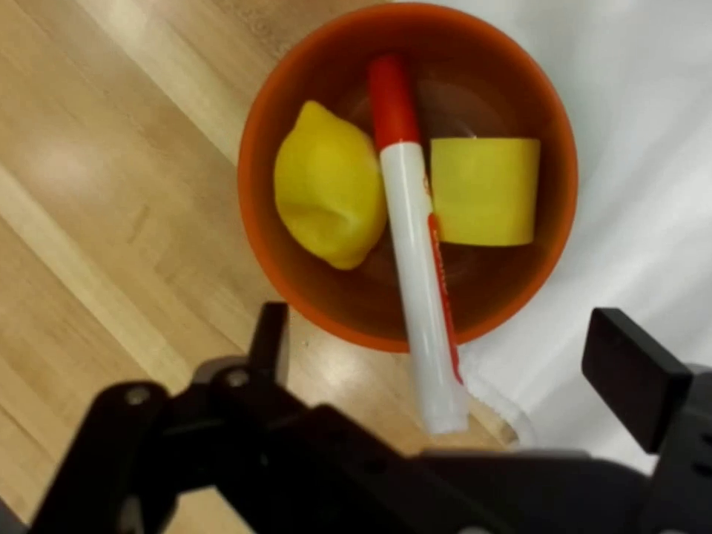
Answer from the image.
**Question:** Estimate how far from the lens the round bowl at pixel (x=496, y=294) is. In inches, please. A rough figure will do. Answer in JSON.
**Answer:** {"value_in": 8}

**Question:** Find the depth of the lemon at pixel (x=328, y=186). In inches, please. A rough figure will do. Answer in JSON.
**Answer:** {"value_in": 8}

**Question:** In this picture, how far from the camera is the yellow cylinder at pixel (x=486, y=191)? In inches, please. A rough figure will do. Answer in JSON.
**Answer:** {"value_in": 7}

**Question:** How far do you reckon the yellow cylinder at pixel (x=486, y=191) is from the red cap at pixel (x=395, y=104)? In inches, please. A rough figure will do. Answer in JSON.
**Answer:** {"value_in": 2}

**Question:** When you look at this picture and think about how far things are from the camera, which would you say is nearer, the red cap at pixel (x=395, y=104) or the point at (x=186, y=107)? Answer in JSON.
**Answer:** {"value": "red cap at pixel (x=395, y=104)"}

